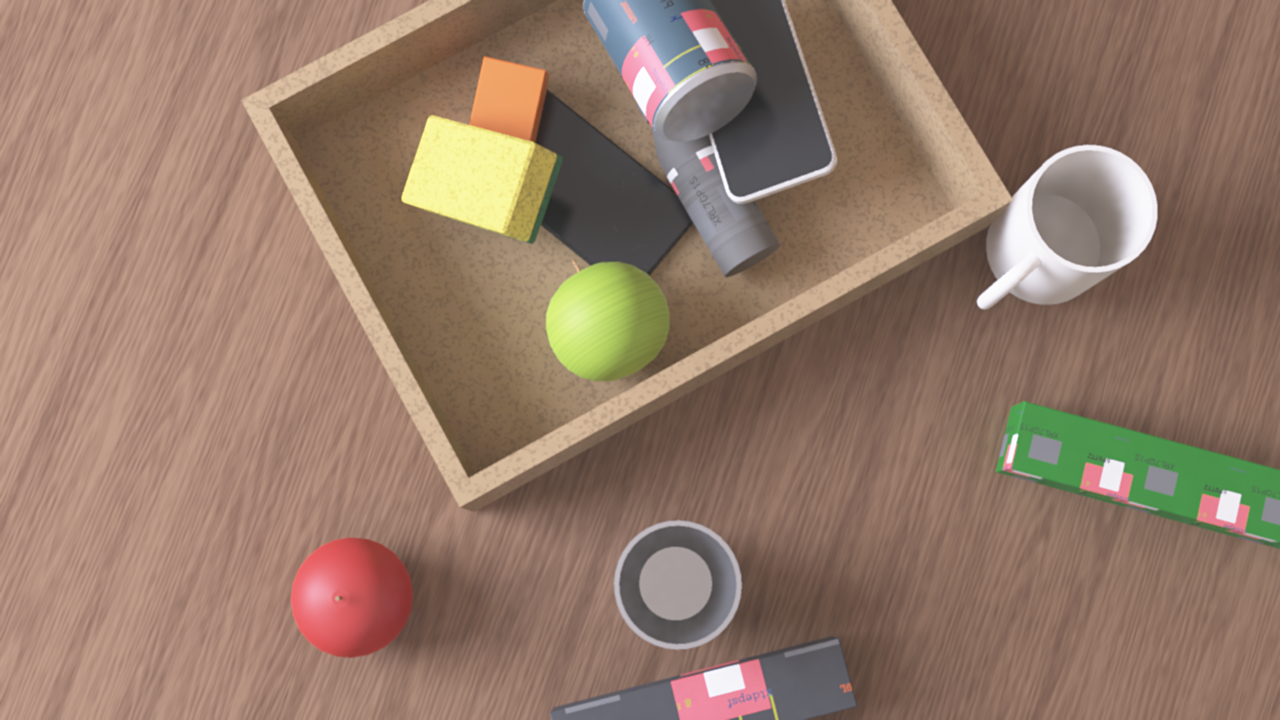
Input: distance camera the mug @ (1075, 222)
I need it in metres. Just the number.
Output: 1.008
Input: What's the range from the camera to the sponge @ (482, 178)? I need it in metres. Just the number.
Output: 0.931
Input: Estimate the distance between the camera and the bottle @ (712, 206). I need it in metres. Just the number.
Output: 0.970
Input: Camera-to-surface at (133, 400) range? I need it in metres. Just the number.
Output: 1.001
